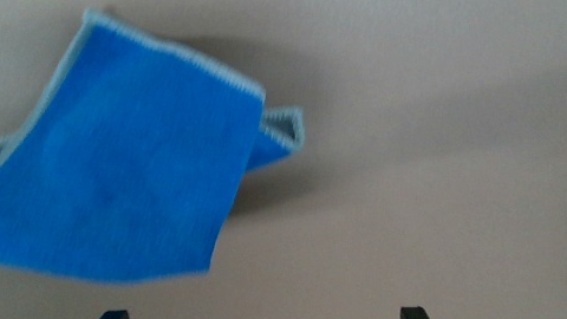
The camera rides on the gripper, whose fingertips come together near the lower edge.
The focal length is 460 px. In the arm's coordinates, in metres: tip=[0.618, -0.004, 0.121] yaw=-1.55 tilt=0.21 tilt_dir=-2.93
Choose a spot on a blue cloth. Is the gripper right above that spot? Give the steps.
Blue cloth: pixel (112, 187)
Spot straight below the gripper: (269, 180)
Error right in the image ≈ -0.079 m
Error up in the image ≈ 0.018 m
Image right, in the arm's axes = (cos(yaw), sin(yaw)) = (cos(-1.55), sin(-1.55)) = (0.021, -1.000)
Image up, in the arm's axes = (-sin(yaw), cos(yaw)) = (1.000, 0.021)
Move = error right × image right + error up × image up = -0.079 × (0.021, -1.000) + 0.018 × (1.000, 0.021) = (0.016, 0.079) m
Goal = tip + move = (0.618, -0.004) + (0.016, 0.079) = (0.634, 0.075) m
Distance to move = √(0.016² + 0.079²) = 0.081 m
Lined up (within 0.02 m)? 0.081 ≥ 0.02, so no
